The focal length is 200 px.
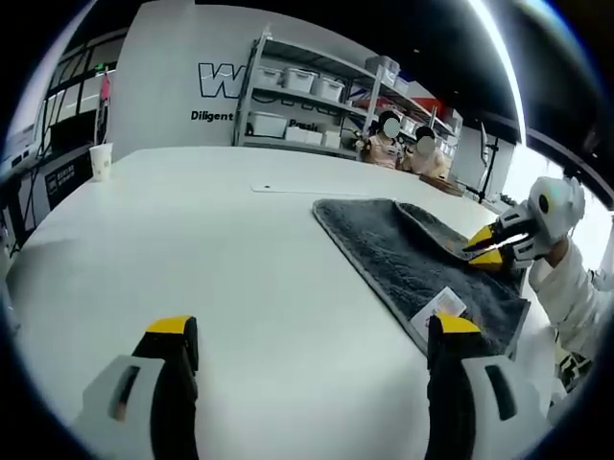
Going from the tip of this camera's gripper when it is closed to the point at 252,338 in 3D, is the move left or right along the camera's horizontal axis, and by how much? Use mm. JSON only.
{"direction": "left", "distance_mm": 36}

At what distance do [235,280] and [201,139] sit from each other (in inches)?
100.17

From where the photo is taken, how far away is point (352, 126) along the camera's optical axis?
2.880 m

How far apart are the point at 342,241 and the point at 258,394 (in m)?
0.194

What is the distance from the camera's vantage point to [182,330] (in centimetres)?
7.9

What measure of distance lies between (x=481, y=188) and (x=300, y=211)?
85.90 inches

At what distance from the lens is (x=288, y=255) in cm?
21.0

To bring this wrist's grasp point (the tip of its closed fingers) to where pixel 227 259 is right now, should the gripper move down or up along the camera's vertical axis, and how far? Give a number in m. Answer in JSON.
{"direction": "up", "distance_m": 0.023}

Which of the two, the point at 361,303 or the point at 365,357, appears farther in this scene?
the point at 361,303

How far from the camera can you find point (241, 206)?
0.292 m

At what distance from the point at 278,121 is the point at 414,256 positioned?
7.389 feet

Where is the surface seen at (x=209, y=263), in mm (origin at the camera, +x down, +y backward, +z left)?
(30, -171, 94)

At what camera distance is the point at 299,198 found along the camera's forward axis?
0.366 m

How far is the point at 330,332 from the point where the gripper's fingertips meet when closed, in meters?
0.031

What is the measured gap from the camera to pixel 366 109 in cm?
247.9

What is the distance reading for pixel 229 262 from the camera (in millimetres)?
180

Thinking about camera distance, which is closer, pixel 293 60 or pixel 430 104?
pixel 293 60

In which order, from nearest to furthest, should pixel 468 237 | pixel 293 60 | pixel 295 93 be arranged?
1. pixel 468 237
2. pixel 295 93
3. pixel 293 60

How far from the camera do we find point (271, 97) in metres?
2.163

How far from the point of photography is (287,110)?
2.355m

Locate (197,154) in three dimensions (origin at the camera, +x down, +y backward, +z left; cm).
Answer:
(-26.4, -59.2, 39.5)

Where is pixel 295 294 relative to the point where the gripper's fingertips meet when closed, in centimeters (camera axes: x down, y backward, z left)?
(0.3, -3.9, 1.0)

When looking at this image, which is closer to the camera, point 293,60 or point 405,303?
point 405,303

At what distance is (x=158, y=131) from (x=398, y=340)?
272.0 centimetres

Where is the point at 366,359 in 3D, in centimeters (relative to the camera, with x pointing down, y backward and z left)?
(8.9, -11.6, -3.8)

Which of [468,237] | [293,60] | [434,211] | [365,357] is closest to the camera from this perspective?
[365,357]

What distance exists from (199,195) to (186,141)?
2.340m
